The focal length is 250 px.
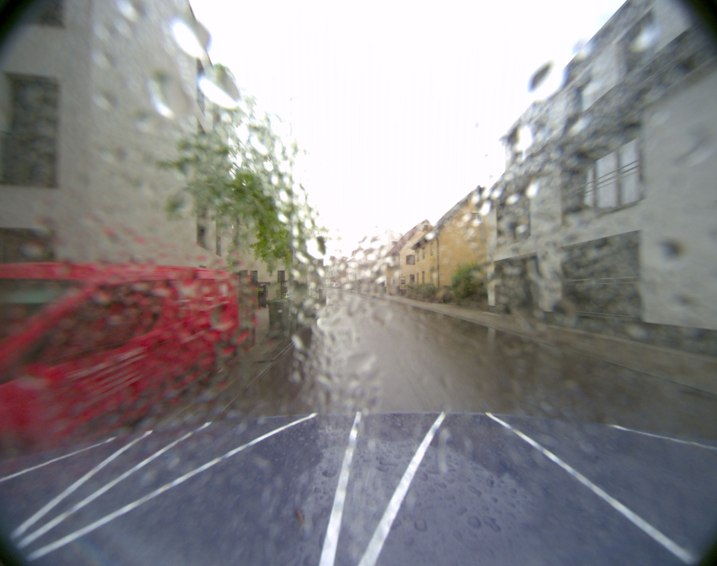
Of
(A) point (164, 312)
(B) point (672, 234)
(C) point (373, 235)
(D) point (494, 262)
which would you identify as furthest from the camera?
(C) point (373, 235)

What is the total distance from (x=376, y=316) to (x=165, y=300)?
10.6 meters

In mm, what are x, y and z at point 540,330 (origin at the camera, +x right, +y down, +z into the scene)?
(6225, 1527, 8690)

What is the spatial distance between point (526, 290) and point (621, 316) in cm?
431

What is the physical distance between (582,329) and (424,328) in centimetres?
470

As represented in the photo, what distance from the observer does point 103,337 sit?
2.82 m

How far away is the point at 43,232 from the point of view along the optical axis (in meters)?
5.16

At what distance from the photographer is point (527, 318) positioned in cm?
1093

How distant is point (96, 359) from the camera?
6.51 ft

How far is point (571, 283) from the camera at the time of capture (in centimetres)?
812

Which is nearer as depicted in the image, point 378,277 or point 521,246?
point 521,246

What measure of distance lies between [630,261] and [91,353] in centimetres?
1027

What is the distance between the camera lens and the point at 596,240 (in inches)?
278

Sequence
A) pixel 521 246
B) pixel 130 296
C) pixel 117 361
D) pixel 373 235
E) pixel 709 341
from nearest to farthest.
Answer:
pixel 117 361
pixel 130 296
pixel 709 341
pixel 521 246
pixel 373 235

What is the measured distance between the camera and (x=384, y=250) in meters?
51.5

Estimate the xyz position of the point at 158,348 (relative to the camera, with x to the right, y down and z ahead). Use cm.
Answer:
(-219, 68, 273)

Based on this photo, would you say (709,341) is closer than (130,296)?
No

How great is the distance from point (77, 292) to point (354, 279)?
6238cm

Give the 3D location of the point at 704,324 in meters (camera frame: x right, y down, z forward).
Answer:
(6.70, 0.75, 4.89)

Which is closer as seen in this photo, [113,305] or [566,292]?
[113,305]

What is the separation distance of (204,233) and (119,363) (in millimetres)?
12755

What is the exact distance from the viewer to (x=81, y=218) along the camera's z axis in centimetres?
533

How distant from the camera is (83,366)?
1.90 metres
